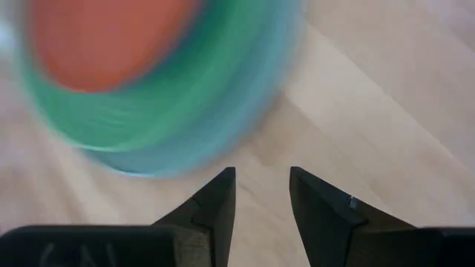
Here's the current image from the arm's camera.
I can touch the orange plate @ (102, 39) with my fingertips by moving twelve centimetres left, six centimetres up and eleven centimetres forward.
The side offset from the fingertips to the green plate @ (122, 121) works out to eleven centimetres left.
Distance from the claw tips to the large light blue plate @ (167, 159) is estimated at eleven centimetres.
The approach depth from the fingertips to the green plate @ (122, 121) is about ten centimetres.
